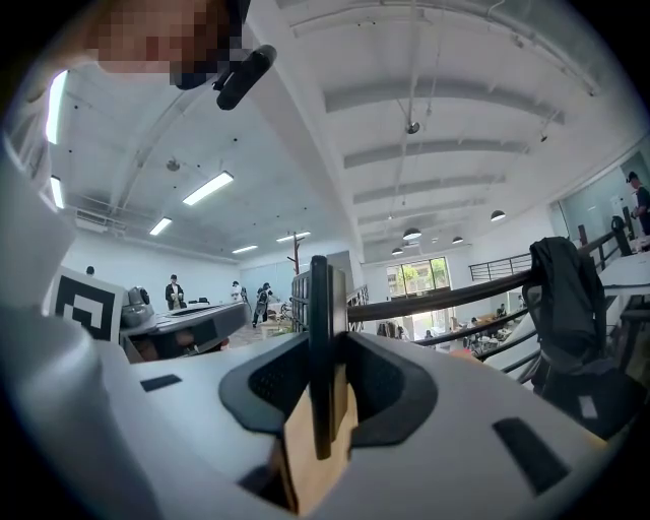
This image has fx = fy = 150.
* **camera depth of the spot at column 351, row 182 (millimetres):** 3745
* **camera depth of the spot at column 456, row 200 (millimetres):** 4437
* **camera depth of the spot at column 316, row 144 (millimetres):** 969
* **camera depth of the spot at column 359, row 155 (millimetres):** 2931
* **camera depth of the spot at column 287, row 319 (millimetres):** 1845
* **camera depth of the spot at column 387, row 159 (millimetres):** 2825
